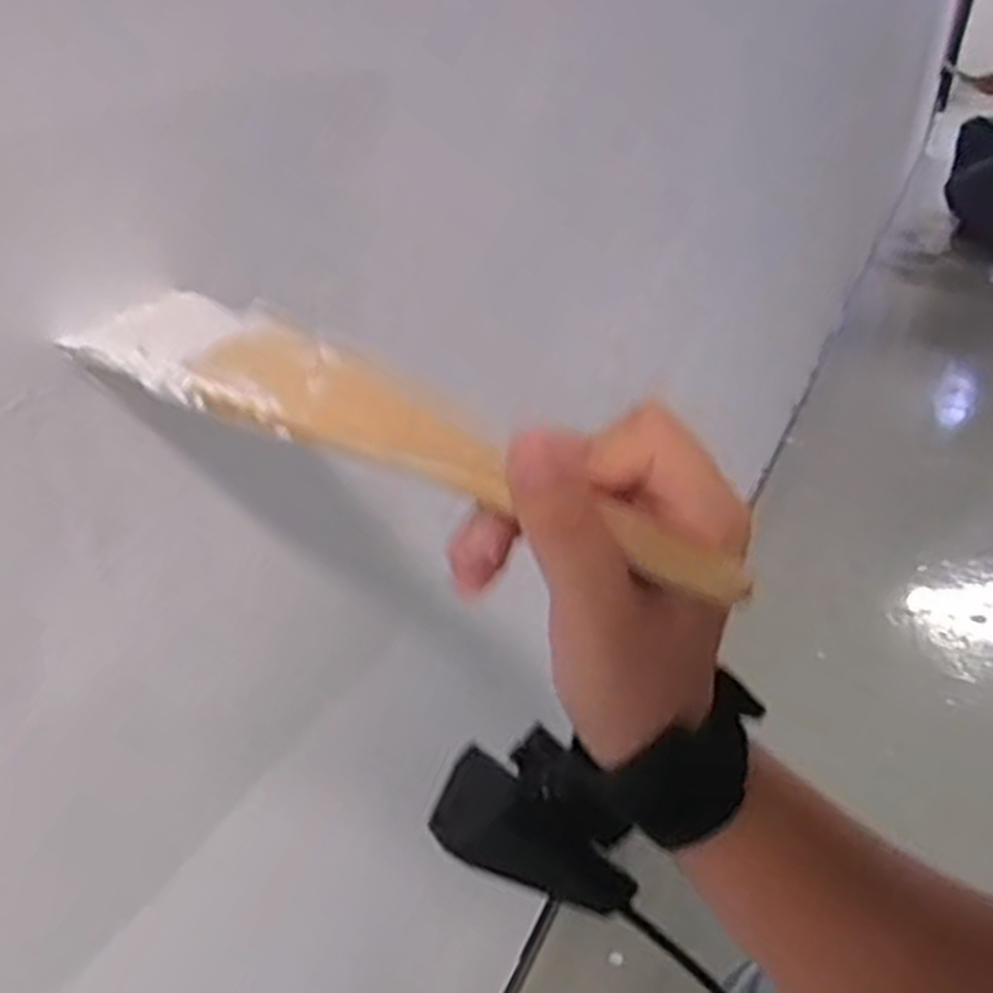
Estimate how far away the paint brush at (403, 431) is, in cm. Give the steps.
Edges: (65, 335), (750, 594)
True size across the view ≈ 20.5 cm
Size in pixels = √((750 - 65)² + (594 - 335)²) = 732 px
Focal length ≈ 1020 px
Distance from the camera = focal length · true size / size in pixels = 1020 · 20.5 / 732 = 28.6 cm
